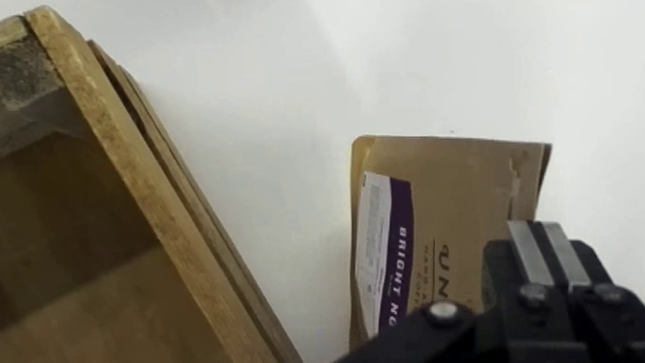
Question: The bench at (642, 160) — depth? Tell me briefly.
Answer: Roughly 16.3 in.

Question: The surface at (441, 0) — depth? Tell me briefly.
Answer: Roughly 16.2 in.

Question: The surface at (314, 187) — depth? Tell me briefly.
Answer: Roughly 15.8 in.

Question: The surface at (283, 22) — depth? Tell me briefly.
Answer: Roughly 16.0 in.

Question: The surface at (79, 38) — depth? Tell me briefly.
Answer: Roughly 11.3 in.

